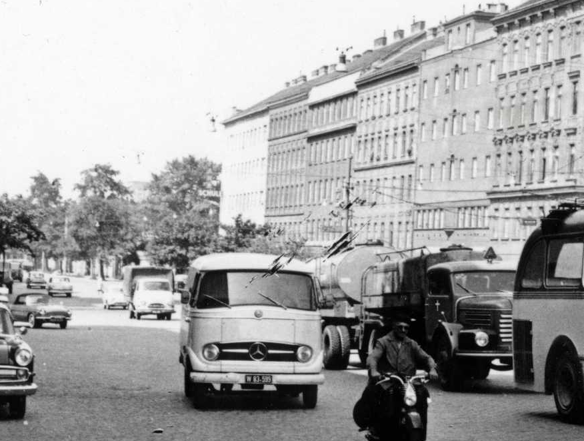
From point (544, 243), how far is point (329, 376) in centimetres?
1095

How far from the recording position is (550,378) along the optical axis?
77.1ft

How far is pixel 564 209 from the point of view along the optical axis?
23.8 meters

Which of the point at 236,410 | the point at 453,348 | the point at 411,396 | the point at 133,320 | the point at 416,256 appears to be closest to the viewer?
the point at 411,396

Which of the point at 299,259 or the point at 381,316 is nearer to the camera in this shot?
the point at 299,259

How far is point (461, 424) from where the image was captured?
21250 mm

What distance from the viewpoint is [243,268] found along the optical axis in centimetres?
2351

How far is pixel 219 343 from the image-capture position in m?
22.9

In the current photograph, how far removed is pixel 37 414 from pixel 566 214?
861 centimetres

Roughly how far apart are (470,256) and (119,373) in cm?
875

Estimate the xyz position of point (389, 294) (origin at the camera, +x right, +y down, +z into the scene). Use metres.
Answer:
(2.25, 1.72, 35.46)

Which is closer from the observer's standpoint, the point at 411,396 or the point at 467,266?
the point at 411,396

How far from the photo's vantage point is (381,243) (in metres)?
36.8

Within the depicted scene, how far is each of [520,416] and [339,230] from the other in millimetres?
42079

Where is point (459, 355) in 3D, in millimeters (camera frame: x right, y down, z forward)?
(3212, 2596, 29418)

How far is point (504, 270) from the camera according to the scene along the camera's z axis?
31132 millimetres

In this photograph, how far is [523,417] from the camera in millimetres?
23000

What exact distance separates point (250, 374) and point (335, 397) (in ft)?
12.8

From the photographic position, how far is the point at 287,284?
2356cm

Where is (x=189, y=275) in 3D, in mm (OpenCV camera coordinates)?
(-1686, 906, 25203)

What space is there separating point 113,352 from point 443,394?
592 inches

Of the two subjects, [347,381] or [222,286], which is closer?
[222,286]

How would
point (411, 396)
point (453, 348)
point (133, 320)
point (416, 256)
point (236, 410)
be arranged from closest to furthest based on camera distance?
point (411, 396)
point (236, 410)
point (453, 348)
point (416, 256)
point (133, 320)
